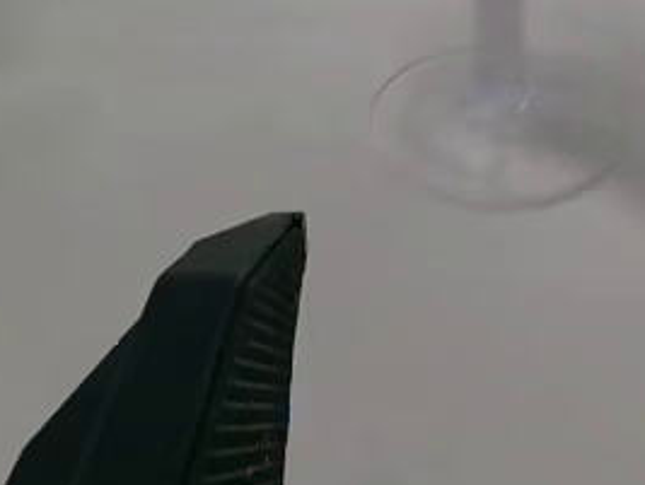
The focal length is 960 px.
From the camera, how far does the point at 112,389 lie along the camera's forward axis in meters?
0.07

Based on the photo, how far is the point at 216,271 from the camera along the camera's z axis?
78 millimetres

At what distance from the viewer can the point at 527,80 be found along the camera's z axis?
25.7 cm

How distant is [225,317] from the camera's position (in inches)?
2.88

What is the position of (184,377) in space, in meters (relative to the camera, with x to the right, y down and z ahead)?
(-0.009, 0.009, 0.069)

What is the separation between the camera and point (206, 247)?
0.09 metres

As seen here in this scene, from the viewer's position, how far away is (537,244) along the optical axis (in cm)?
21.6

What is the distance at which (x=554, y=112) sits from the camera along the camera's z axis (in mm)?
247

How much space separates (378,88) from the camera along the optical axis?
0.851ft

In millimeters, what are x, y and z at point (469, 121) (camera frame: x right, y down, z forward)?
(39, -32, 247)

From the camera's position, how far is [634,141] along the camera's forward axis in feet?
0.78
